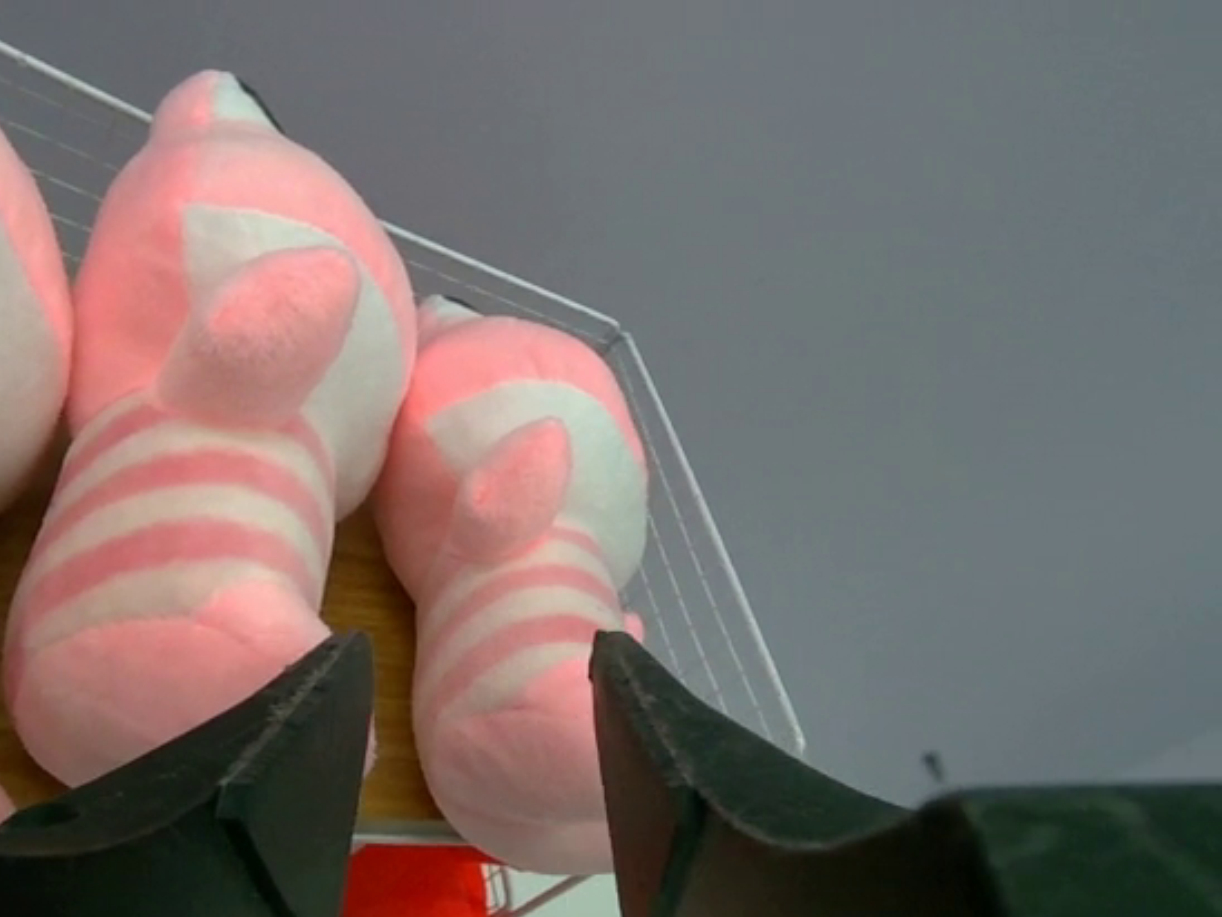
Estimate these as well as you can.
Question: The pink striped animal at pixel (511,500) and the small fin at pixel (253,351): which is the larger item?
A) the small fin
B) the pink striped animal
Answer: B)

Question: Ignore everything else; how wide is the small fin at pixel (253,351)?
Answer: 25 mm

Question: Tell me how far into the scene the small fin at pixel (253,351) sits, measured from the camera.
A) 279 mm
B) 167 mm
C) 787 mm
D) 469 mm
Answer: B)

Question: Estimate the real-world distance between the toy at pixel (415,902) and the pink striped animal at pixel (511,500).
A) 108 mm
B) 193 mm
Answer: B)

